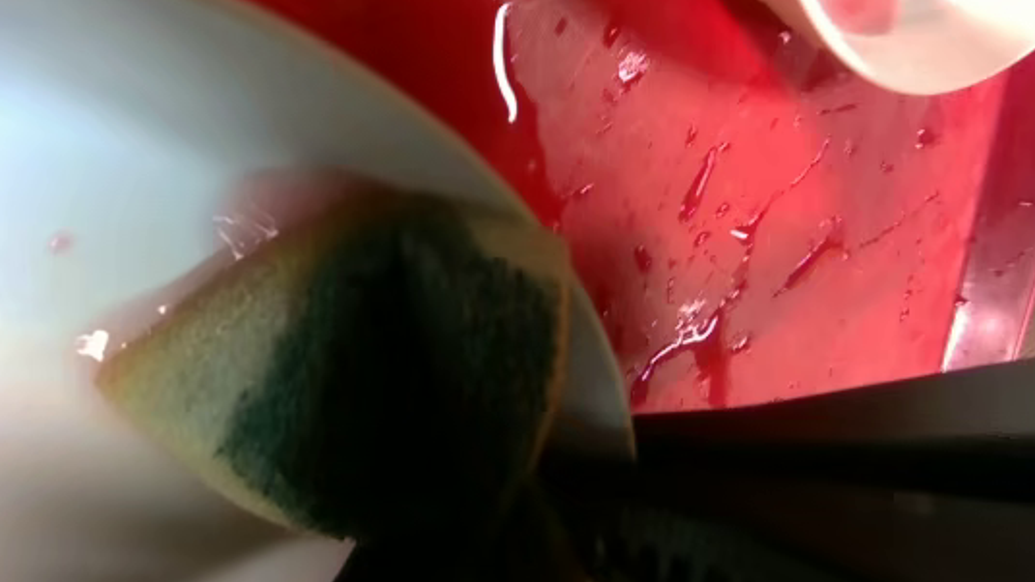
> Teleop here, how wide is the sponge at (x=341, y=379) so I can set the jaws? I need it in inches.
1.9 inches
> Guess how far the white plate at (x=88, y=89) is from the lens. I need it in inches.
2.4 inches
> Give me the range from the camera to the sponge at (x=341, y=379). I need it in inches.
2.9 inches
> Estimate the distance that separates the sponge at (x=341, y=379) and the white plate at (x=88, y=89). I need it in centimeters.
4.0 centimeters
